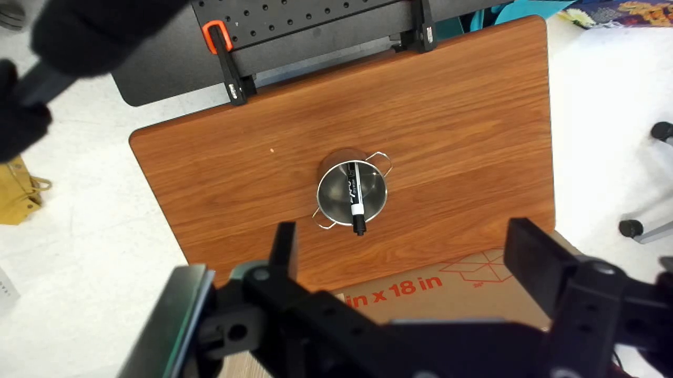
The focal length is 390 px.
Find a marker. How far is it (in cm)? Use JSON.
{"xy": [351, 167], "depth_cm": 55.3}
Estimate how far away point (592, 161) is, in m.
1.370
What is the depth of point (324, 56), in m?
0.590
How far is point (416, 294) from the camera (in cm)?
61.1
